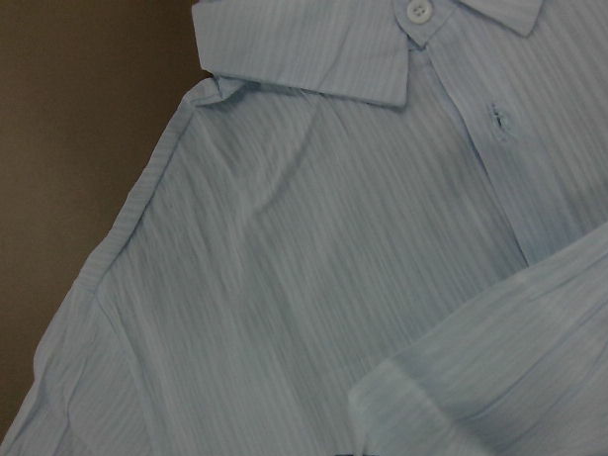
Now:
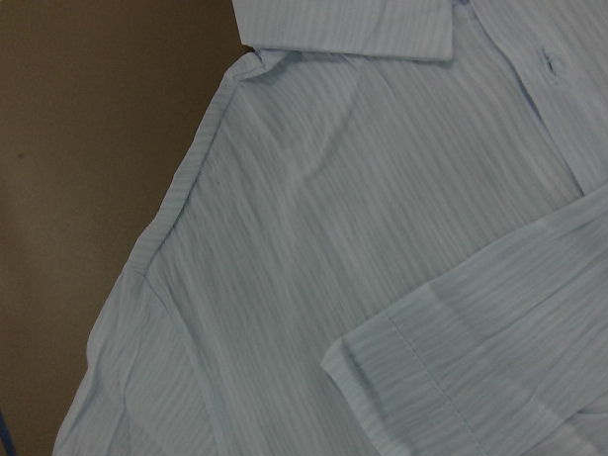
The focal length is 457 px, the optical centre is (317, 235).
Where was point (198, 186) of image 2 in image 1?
[151, 208]
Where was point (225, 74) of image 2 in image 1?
[184, 97]
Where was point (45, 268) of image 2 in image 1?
out of view
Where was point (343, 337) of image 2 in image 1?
[283, 373]
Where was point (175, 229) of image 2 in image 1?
[126, 249]
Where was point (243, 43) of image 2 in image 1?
[203, 67]
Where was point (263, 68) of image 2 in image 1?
[220, 96]
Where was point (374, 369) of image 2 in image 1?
[311, 407]
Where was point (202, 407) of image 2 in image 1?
[143, 428]
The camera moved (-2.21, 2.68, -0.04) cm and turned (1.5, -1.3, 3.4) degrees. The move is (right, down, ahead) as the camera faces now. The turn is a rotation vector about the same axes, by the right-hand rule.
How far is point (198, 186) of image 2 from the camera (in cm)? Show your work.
Same point in image 1: (151, 208)
Lens distortion: small
Without the rotation = (151, 208) rotated by (-1.5, 1.3, -3.4) degrees = (162, 230)
Shift in y = 230 - 186 = 44 px
Pixels from centre = 230 - 235 = -5 px
Depth = (focal length * move down - pixels from centre * move ahead) / shift = (457 * 2.68 - (-5) * (-0.04)) / 44 = (1224.76 - 0.2) / 44 = 1224.56 / 44 = 27.8 cm
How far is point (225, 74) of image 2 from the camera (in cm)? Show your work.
Same point in image 1: (184, 97)
Lens distortion: small
Without the rotation = (184, 97) rotated by (-1.5, 1.3, -3.4) degrees = (189, 118)
Shift in y = 118 - 74 = 44 px
Pixels from centre = 118 - 235 = -117 px
Depth = (focal length * move down - pixels from centre * move ahead) / shift = (457 * 2.68 - (-117) * (-0.04)) / 44 = (1224.76 - 4.68) / 44 = 1220.08 / 44 = 27.7 cm
